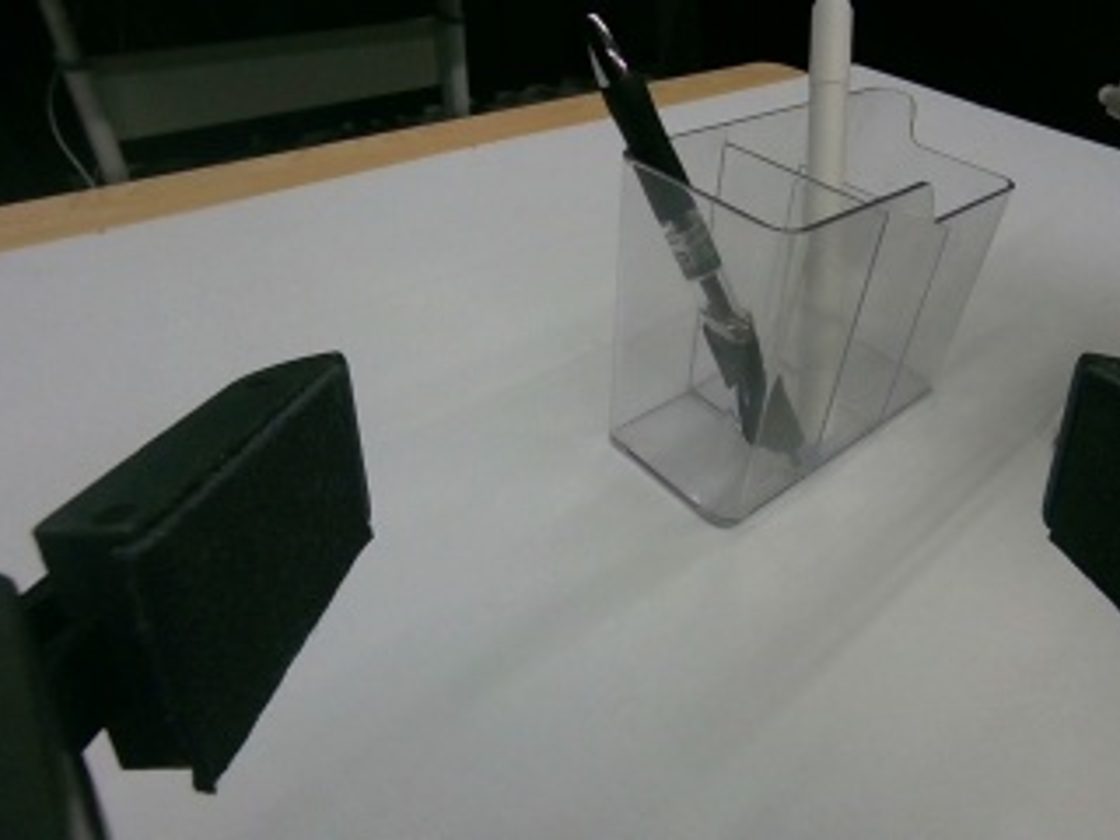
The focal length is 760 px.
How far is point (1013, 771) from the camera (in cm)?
18.7
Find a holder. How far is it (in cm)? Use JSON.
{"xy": [831, 344], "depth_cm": 22.0}
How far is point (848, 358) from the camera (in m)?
0.232
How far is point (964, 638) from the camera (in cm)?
21.6
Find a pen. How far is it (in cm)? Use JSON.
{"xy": [764, 411], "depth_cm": 21.5}
